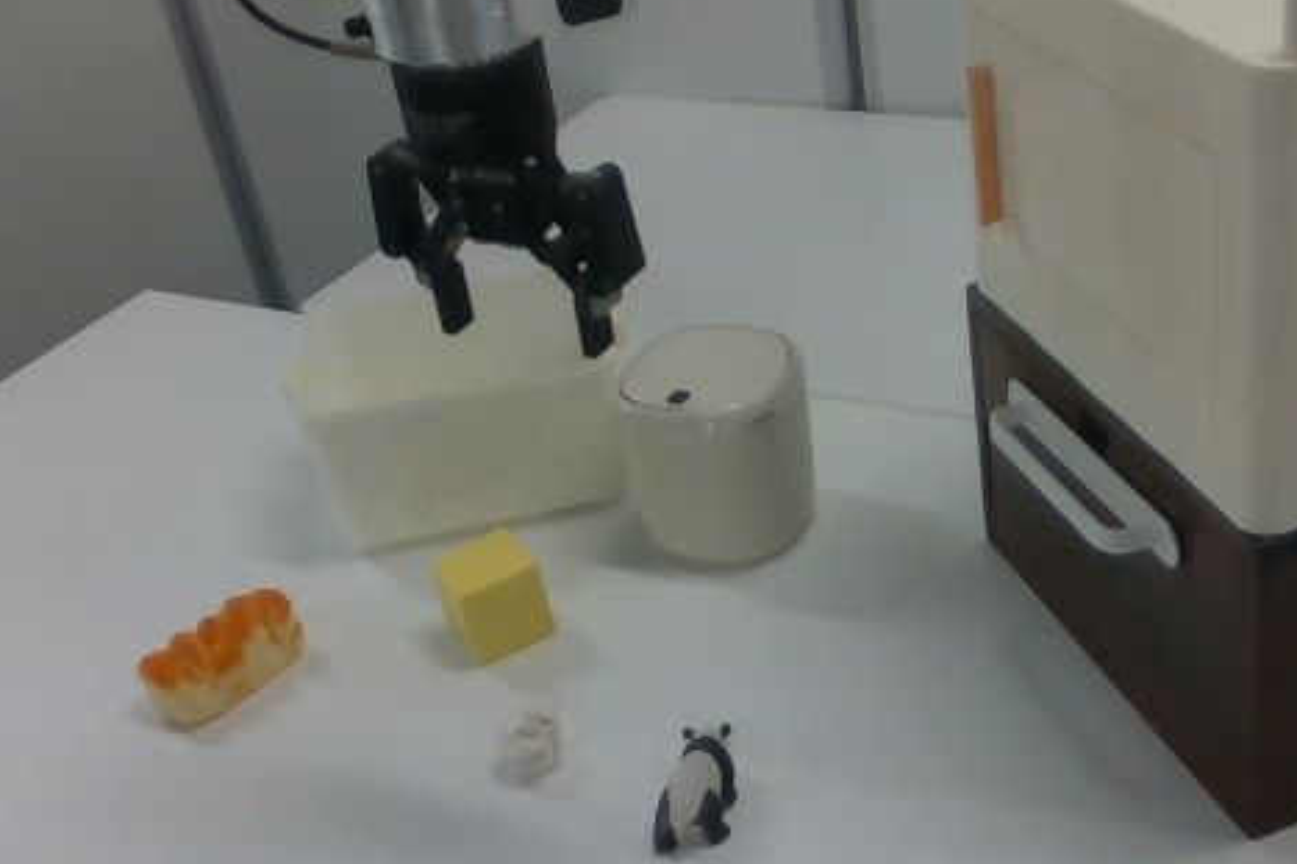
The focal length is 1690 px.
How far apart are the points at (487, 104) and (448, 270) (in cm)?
13.3
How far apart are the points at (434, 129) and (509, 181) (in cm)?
4.9
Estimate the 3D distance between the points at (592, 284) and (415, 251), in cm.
11.3
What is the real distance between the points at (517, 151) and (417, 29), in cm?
7.7
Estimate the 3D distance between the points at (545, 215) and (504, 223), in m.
0.02
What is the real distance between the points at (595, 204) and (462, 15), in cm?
10.9
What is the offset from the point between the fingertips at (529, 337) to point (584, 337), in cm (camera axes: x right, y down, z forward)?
3.4, 0.3, -3.4
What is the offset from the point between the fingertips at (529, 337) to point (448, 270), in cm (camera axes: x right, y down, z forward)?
-4.3, -3.6, -0.2
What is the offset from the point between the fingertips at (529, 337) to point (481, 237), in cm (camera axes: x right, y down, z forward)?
-1.8, -4.8, -4.1
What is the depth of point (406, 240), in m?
0.91
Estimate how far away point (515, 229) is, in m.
0.85
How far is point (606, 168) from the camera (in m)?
0.84
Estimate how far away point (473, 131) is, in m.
0.81
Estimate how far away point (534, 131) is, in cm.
82.7
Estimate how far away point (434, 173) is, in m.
0.86
